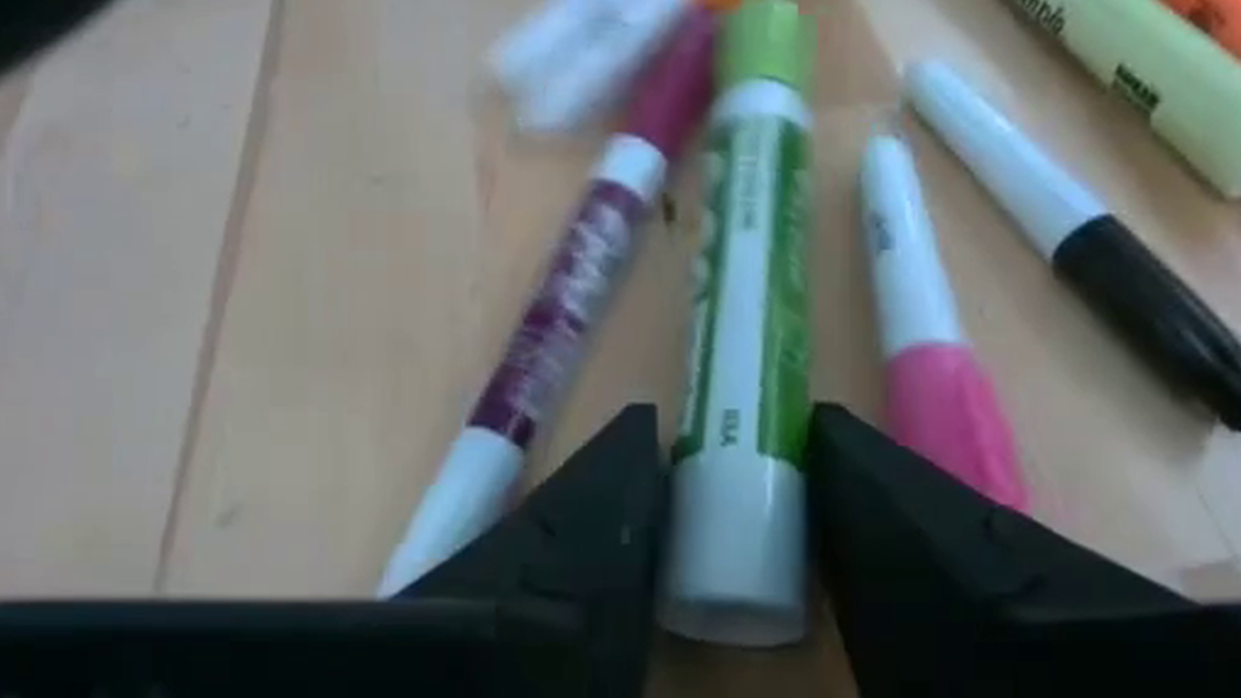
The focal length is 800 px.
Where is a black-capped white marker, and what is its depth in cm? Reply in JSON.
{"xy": [1083, 241], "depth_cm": 12.9}
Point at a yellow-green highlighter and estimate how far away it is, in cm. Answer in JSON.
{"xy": [1095, 25], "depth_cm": 16.4}
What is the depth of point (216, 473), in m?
0.110
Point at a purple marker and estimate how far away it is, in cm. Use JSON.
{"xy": [571, 300], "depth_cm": 12.2}
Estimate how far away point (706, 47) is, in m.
0.158
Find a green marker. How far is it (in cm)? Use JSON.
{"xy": [740, 324], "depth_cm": 10.5}
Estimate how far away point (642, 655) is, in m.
0.087
